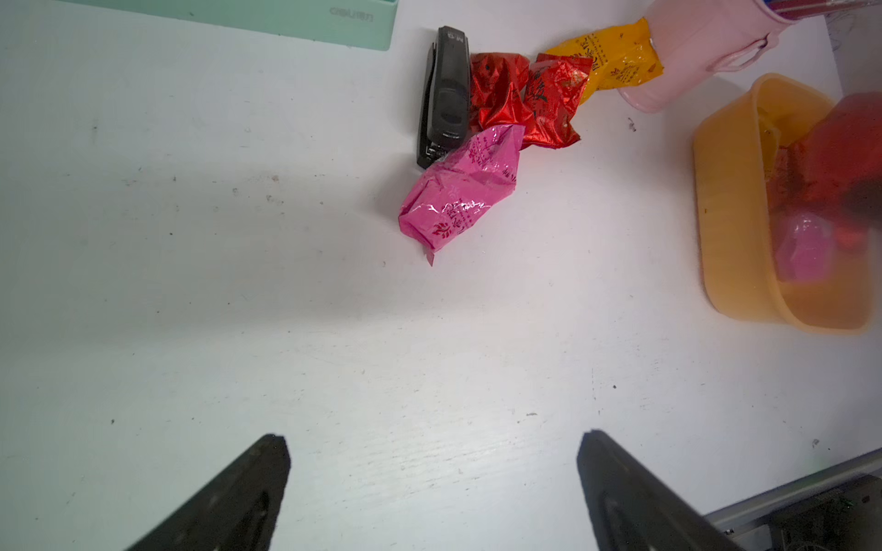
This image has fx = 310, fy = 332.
Q1. Dragging the mouse pointer from the pink packet at (466, 182) to the yellow packet at (620, 48) in this image, which way would it move, left or right?
A1. right

Q2. In image pixel coordinates, with x growing rightward, does the black stapler have a larger x value than the yellow packet at (620, 48)?
A2. no

Q3. Which side of the photo, bottom or top, should a crop start from so that the black stapler disappears before the pink packet at (466, 182)?
A3. top

